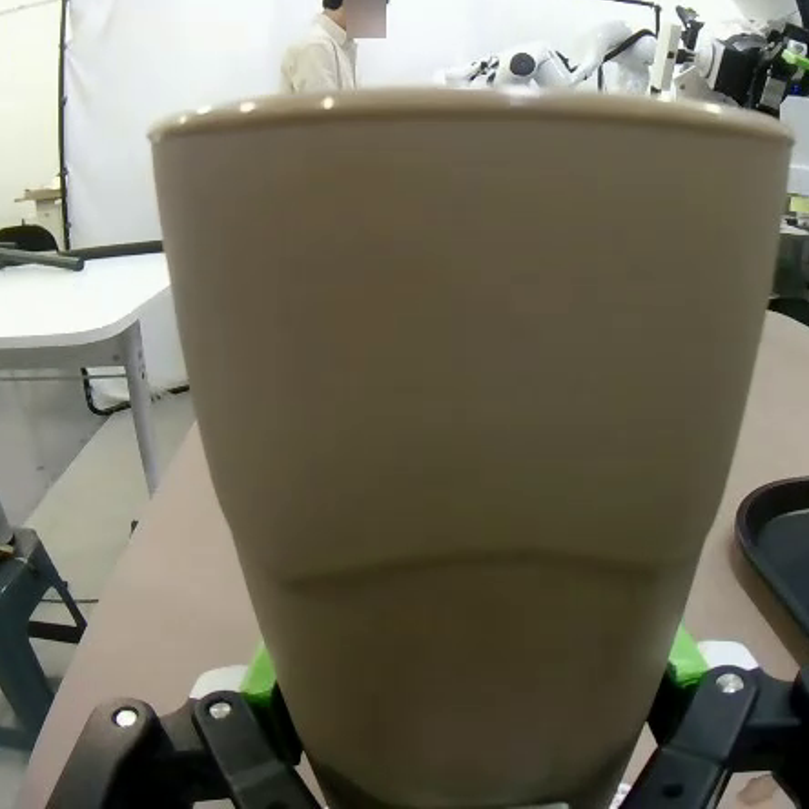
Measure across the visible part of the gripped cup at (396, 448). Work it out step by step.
True size ~ 6.0 cm
Edge pixels: (204, 448), (735, 448)
Size in the image = 735 - 204 = 531 px
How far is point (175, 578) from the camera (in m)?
0.262
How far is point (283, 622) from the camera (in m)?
0.078
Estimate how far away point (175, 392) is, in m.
2.633
